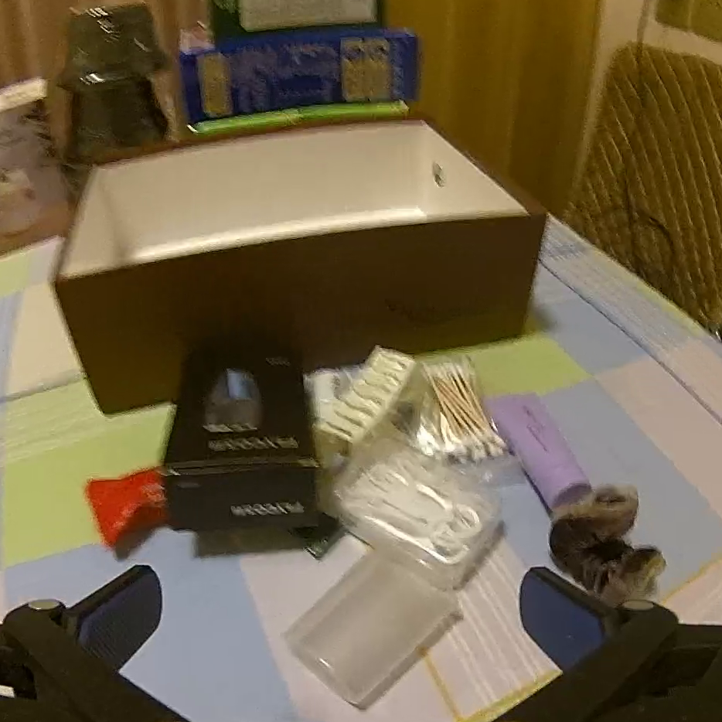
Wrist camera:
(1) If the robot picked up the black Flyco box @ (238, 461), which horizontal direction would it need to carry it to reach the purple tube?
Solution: right
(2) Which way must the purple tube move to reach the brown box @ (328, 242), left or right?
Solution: left
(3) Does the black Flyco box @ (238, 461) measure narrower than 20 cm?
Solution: Yes.
